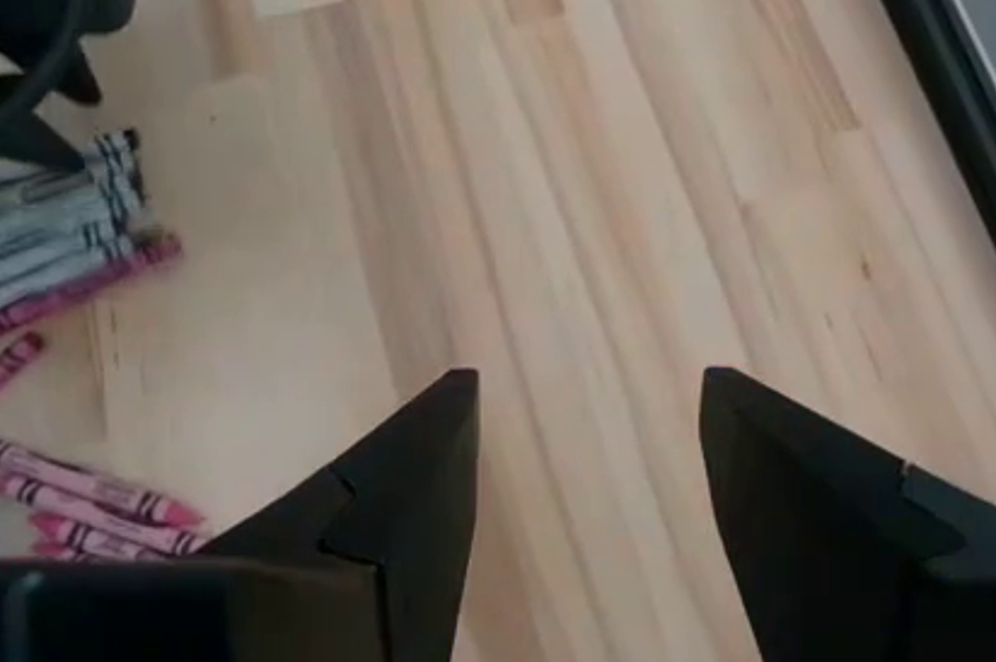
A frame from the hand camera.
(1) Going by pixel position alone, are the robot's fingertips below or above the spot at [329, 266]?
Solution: below
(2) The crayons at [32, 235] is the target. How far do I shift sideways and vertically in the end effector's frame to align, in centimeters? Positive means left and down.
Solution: (20.7, 4.5)
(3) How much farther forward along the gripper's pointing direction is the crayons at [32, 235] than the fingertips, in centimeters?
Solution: 20.0
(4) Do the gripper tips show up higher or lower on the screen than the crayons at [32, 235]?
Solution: lower
